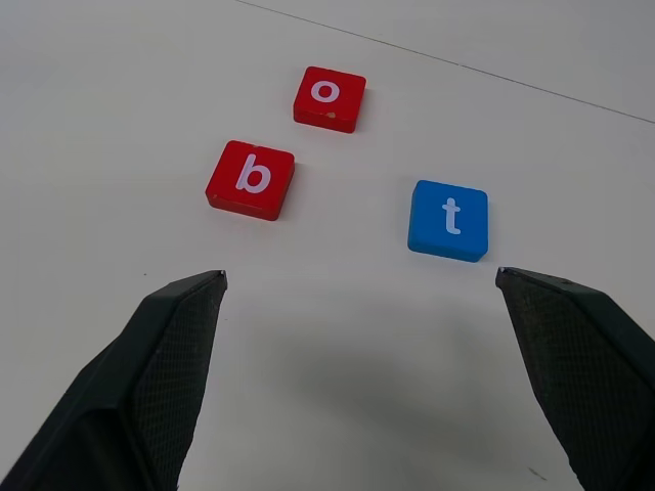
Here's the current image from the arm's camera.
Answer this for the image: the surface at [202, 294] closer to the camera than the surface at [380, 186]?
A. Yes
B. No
A.
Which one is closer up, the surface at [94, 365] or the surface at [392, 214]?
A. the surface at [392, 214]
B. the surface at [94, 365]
B.
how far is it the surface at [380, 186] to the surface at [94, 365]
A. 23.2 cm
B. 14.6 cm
B.
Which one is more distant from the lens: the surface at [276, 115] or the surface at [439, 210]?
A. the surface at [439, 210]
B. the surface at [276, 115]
B.
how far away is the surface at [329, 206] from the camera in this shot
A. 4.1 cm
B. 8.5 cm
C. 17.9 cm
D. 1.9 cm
C.
